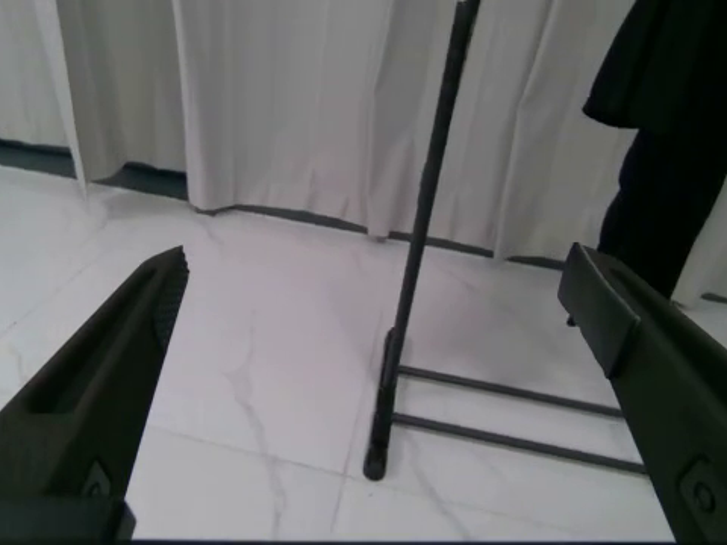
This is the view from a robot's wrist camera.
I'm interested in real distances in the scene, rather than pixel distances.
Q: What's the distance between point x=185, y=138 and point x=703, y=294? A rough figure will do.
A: approximately 5 feet
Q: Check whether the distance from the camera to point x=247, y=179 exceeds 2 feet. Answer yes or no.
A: yes
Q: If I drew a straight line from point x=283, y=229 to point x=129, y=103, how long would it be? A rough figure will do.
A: approximately 2 feet
